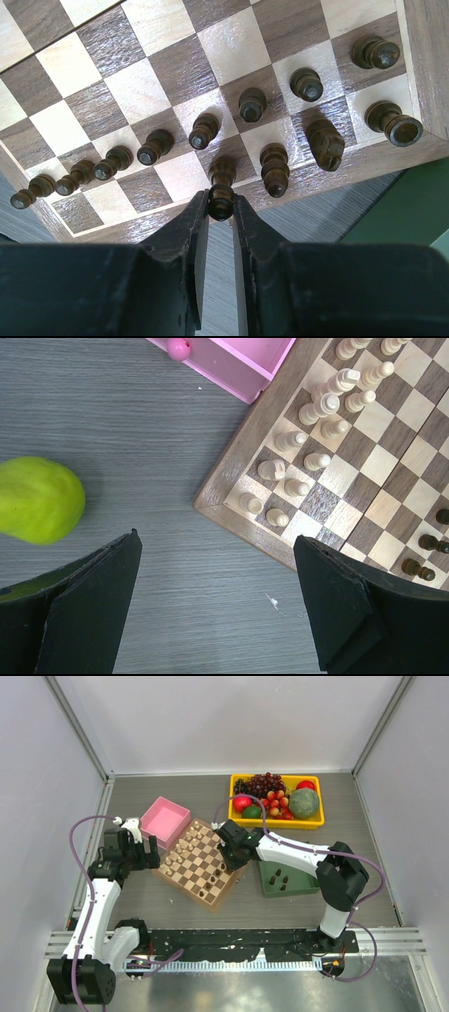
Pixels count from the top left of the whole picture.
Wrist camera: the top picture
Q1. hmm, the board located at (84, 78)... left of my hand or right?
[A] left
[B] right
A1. [A] left

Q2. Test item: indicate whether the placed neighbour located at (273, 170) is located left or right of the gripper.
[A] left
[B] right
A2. [B] right

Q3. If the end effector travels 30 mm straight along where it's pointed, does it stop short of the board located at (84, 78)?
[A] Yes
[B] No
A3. [A] Yes

